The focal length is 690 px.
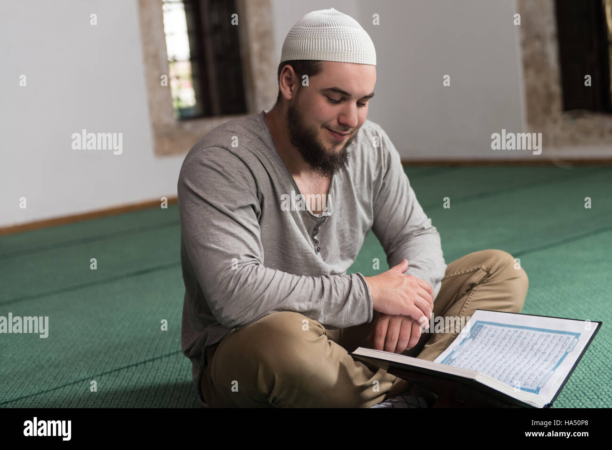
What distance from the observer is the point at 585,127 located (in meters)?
6.11

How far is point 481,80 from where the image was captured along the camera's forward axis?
6.89 metres

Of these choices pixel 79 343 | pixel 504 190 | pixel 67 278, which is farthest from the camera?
pixel 504 190

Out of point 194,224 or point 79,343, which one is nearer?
point 194,224

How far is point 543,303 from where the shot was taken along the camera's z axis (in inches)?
102

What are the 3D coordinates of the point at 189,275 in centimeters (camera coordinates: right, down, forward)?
(-30, 13, 177)

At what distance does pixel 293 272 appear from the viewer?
69.1 inches

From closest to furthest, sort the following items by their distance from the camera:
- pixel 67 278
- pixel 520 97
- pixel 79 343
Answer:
1. pixel 79 343
2. pixel 67 278
3. pixel 520 97

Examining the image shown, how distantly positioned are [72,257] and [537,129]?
172 inches

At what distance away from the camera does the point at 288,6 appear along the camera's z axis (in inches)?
278

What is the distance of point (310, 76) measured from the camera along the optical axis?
1691 millimetres

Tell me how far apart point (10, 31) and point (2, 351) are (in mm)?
3679

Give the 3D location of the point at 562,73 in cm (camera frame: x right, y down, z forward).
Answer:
(231, -137, 623)

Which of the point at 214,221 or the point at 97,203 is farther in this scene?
the point at 97,203

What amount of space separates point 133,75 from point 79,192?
3.73ft

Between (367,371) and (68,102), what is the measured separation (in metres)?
4.84

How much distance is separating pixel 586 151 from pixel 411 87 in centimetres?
216

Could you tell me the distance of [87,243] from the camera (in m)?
4.81

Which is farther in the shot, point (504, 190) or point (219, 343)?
point (504, 190)

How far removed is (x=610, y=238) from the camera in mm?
3477

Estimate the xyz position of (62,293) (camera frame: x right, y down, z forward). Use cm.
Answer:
(-121, 34, 344)

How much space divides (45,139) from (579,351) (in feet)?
16.6

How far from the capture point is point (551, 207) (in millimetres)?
4465
